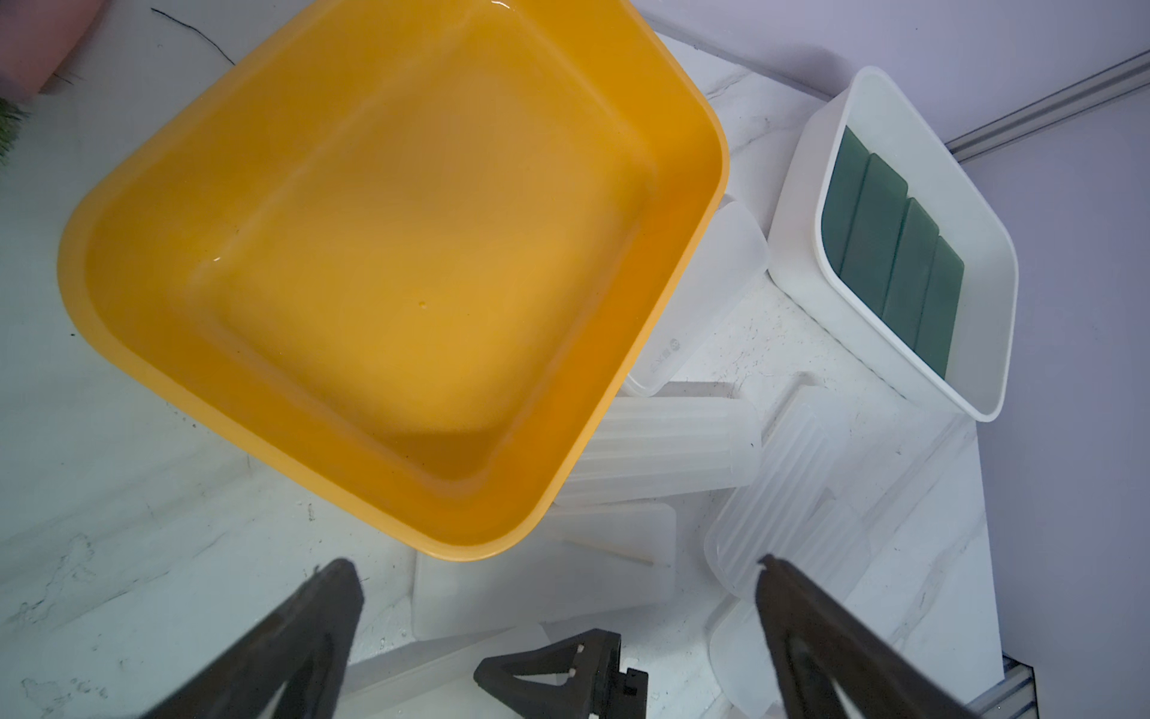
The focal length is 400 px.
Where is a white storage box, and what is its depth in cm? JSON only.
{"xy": [872, 106], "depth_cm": 43.9}
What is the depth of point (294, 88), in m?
0.222
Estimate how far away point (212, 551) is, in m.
0.227
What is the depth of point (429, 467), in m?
0.275
